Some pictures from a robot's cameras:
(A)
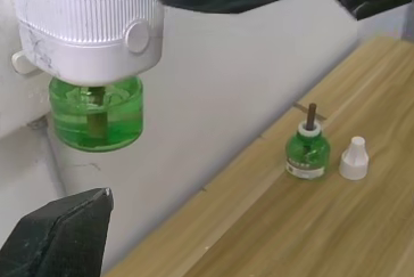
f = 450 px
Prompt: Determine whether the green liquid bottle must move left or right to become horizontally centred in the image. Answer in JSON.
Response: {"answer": "right"}

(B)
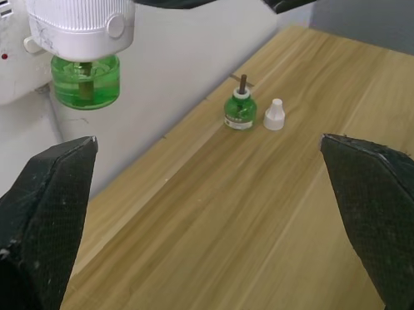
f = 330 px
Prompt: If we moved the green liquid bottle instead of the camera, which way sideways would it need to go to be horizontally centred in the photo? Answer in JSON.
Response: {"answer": "right"}

